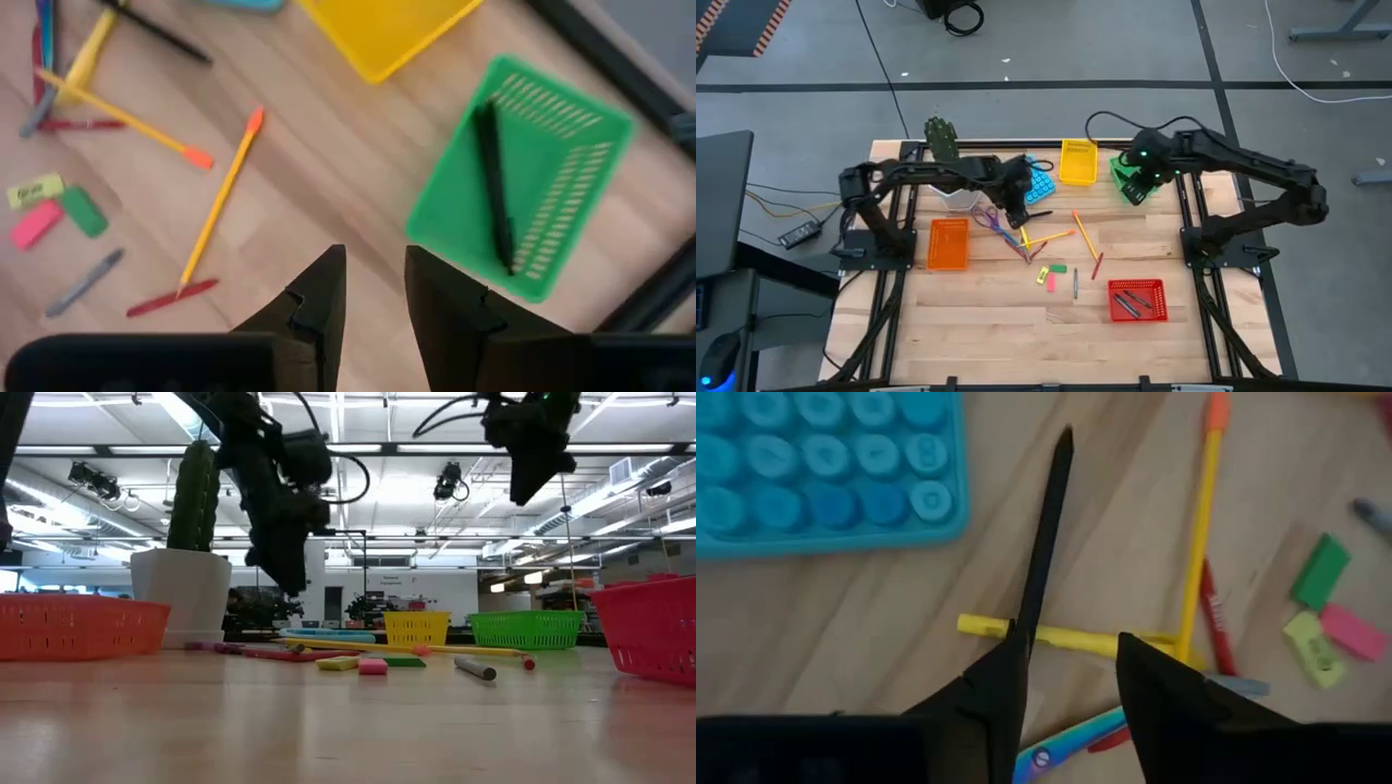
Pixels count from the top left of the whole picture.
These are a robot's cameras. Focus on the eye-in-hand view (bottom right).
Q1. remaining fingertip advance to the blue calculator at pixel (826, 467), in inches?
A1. Approx. 2.0 inches.

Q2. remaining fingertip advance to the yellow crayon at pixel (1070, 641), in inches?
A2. Approx. 2.7 inches.

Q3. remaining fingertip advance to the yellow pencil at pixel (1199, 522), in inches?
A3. Approx. 3.8 inches.

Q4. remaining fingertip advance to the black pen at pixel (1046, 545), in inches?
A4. Approx. 3.0 inches.

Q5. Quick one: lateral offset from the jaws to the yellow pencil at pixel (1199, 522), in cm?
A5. 7.3 centimeters right.

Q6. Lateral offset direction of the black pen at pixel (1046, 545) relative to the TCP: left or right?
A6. Left.

